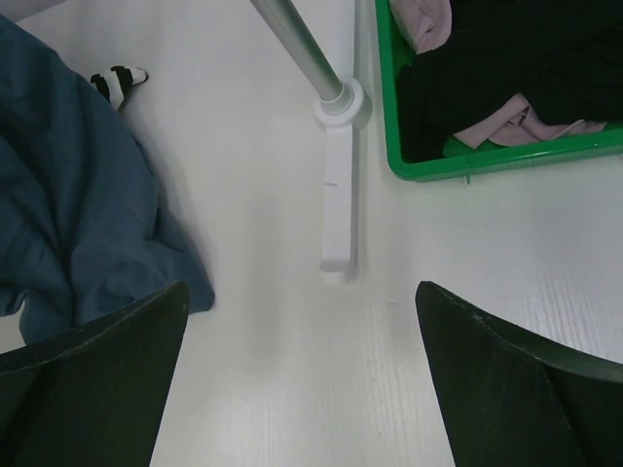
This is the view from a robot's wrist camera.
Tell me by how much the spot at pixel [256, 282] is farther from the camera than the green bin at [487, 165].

approximately 11.5 centimeters

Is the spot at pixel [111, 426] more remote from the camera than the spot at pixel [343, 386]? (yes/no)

no

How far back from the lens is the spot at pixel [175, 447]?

approximately 40.5 centimeters

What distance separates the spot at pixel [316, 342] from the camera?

approximately 37.3 centimeters

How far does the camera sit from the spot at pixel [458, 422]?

approximately 11.0 centimeters

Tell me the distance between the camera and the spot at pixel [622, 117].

approximately 30.5 centimeters

